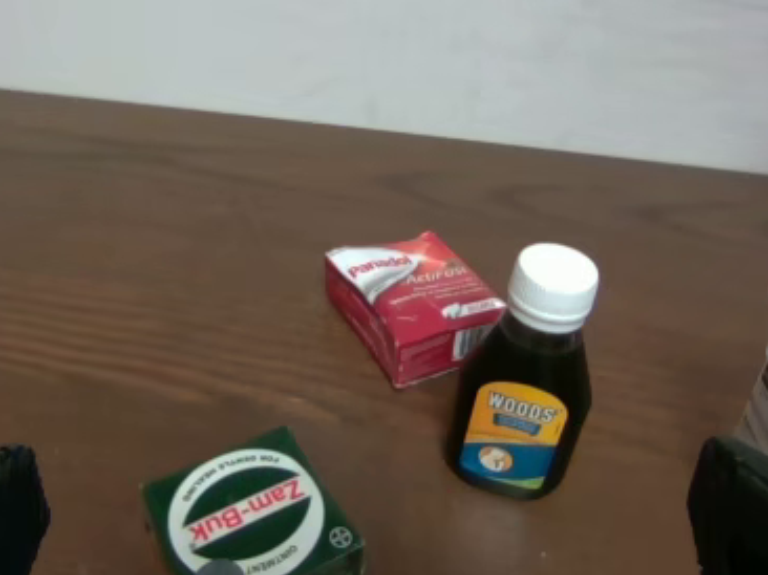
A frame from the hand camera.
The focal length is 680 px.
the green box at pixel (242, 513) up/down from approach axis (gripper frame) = down: 127 mm
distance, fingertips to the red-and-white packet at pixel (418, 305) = 249 mm
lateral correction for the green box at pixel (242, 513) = left
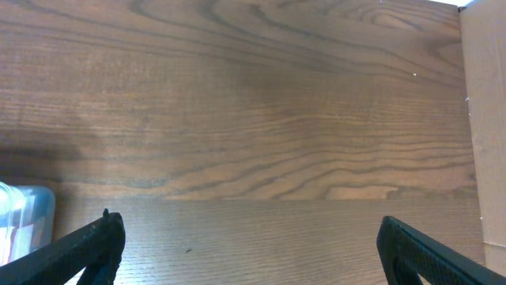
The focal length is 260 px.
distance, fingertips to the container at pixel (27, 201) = 261 mm
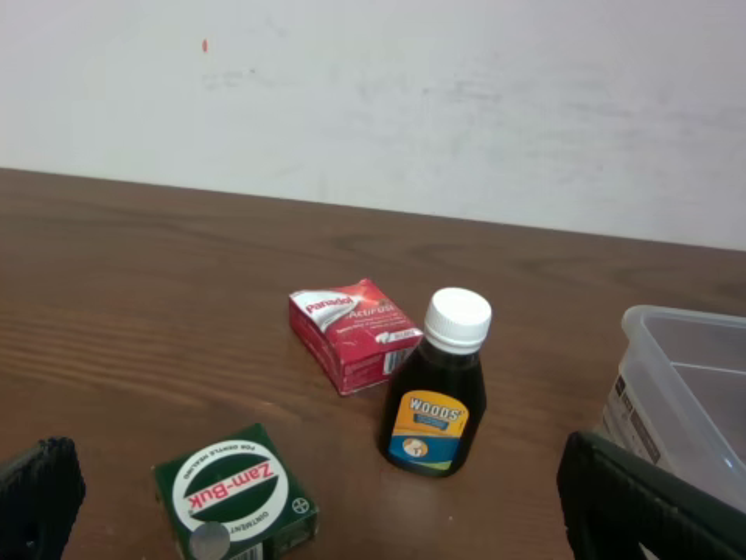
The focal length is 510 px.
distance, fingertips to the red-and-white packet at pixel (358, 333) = 250 mm
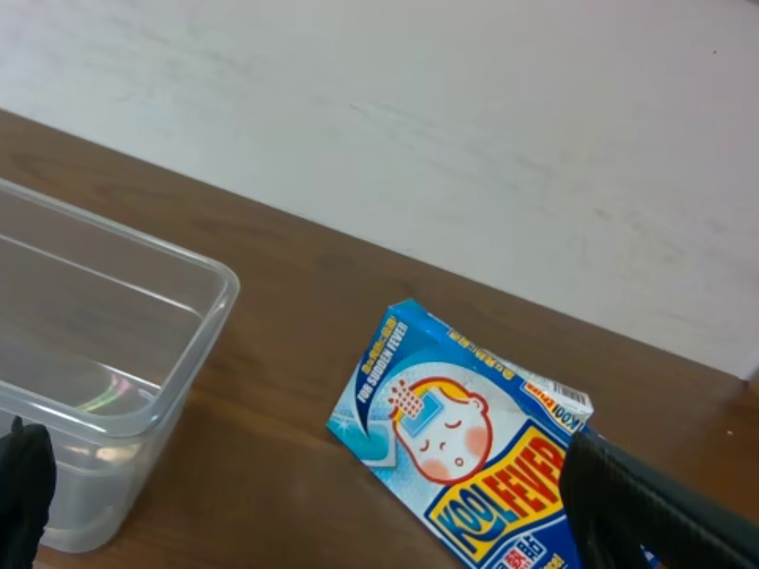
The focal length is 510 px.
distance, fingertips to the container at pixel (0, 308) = 303 mm
